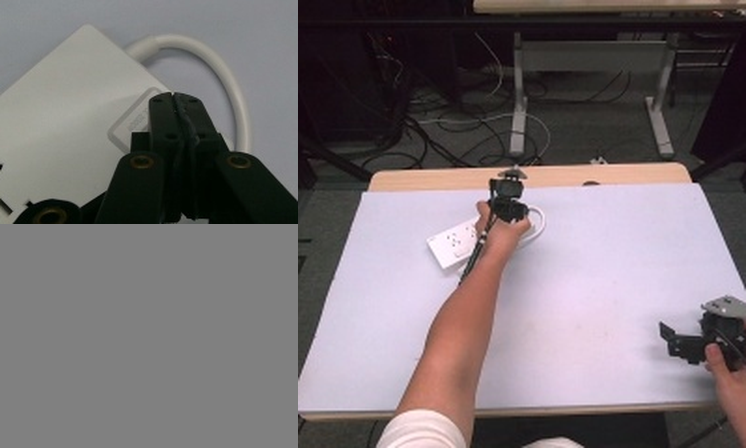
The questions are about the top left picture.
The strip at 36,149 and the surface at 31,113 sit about 0.6 in from each other.
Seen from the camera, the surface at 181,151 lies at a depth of 3.2 in.
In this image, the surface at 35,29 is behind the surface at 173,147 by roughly 2.8 in.
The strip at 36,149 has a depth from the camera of 4.4 in.
